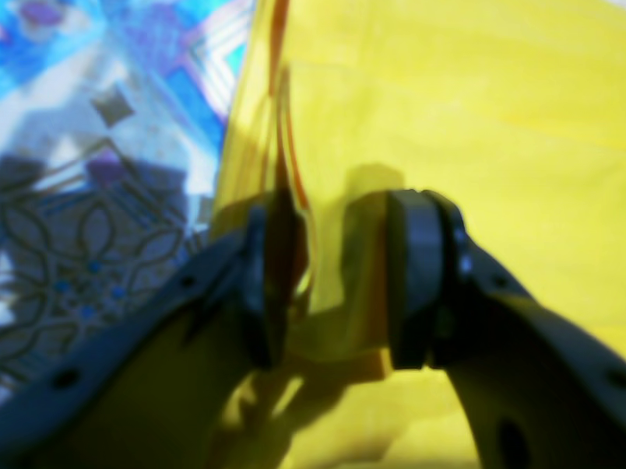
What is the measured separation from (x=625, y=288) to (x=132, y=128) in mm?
159

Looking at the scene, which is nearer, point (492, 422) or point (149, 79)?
point (492, 422)

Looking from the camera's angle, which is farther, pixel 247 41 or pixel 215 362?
pixel 247 41

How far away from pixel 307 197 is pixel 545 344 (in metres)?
0.06

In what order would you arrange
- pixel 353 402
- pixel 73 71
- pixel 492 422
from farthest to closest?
1. pixel 353 402
2. pixel 73 71
3. pixel 492 422

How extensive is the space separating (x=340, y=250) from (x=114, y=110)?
0.208 feet

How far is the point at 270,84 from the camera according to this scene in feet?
0.36

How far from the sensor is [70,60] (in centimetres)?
10.3

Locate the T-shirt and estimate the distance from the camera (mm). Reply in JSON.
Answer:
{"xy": [548, 156], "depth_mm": 123}

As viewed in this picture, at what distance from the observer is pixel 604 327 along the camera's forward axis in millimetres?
135

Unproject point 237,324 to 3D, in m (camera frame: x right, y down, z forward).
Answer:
(-0.016, 0.019, 0.092)

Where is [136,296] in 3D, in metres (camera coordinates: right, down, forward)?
(-0.046, 0.016, 0.115)

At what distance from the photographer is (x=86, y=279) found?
4.42 inches

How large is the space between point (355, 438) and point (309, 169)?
0.269 feet

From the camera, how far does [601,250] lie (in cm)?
13.1

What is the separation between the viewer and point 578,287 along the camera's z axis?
131 mm

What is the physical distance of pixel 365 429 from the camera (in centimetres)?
12.6

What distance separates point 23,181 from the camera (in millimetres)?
106
